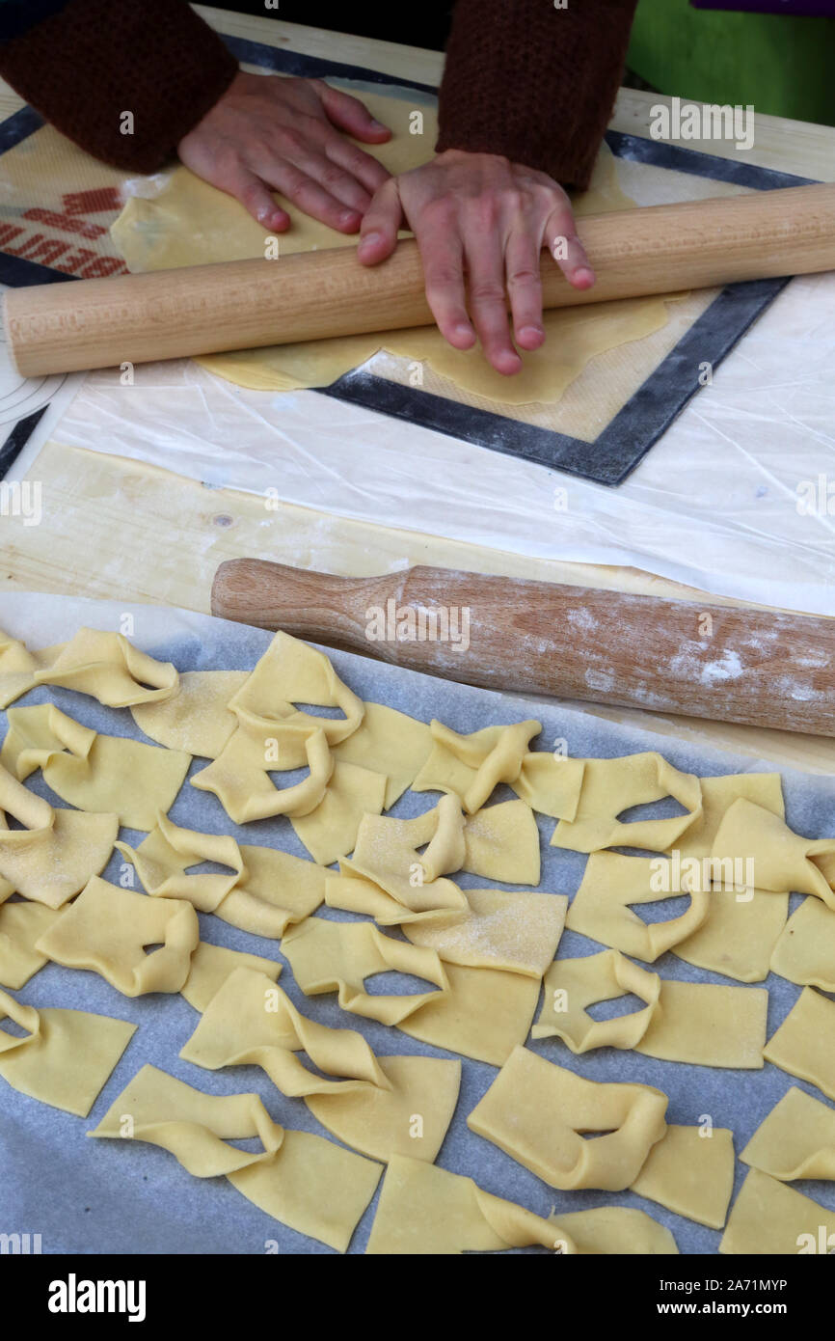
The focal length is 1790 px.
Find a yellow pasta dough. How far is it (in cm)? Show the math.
Position in the image: (325, 361)
Edges: (112, 228), (659, 329)
Size in pixels = sqrt((659 - 112)**2 + (329 - 228)**2) = 556 px
Real size ~ 36.0 cm
Depth = focal length * real size / size in pixels = 1790 * 36.0 / 556 = 115.9 cm
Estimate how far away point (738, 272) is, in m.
1.16
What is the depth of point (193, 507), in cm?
106.1
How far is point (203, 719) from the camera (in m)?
0.96
